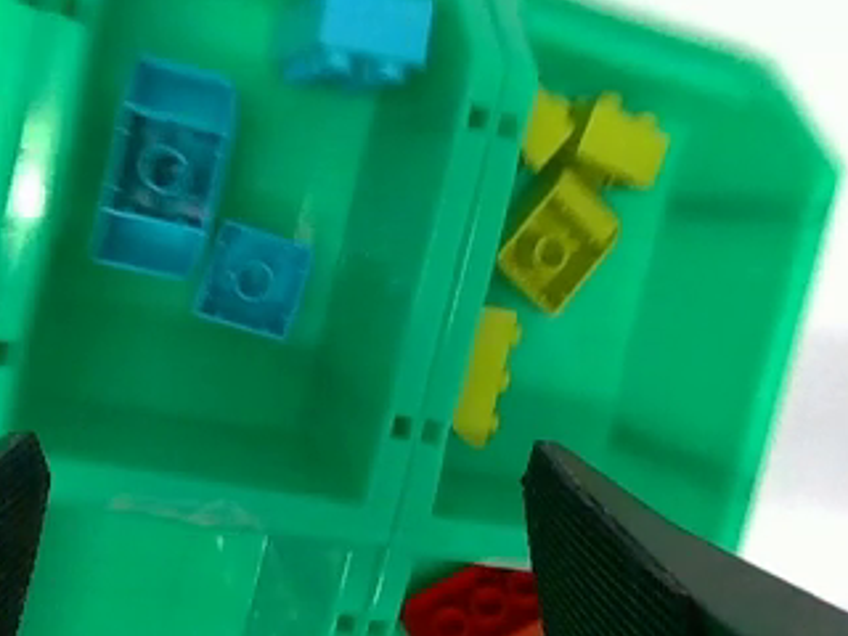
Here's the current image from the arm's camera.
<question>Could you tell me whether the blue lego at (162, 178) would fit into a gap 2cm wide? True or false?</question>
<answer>False</answer>
